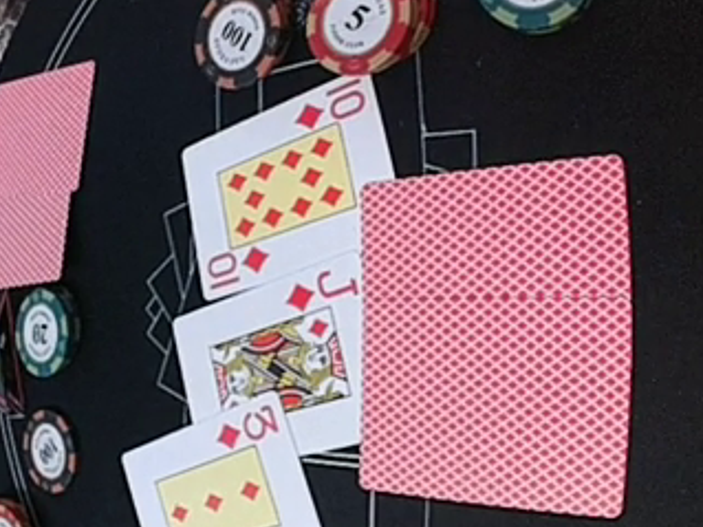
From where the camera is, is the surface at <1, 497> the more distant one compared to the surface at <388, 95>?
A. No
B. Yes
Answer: B. Yes
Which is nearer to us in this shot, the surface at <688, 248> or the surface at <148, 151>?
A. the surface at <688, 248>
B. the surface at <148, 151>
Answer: A. the surface at <688, 248>
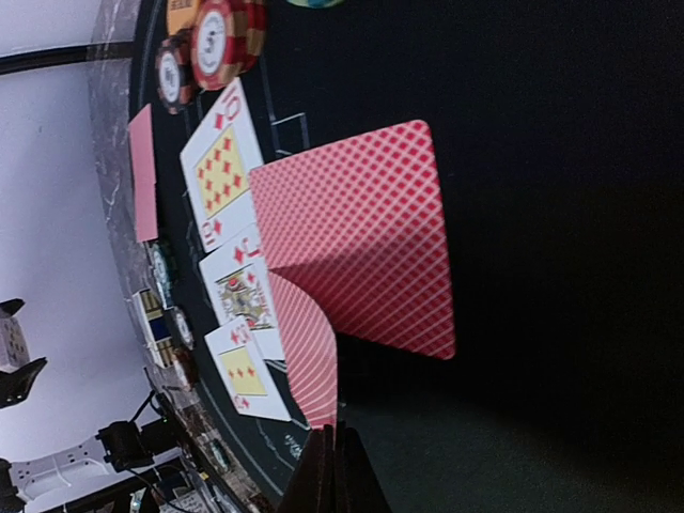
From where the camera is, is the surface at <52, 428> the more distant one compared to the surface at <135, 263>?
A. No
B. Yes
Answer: B. Yes
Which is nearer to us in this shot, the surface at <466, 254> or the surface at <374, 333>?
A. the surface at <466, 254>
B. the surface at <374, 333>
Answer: A. the surface at <466, 254>
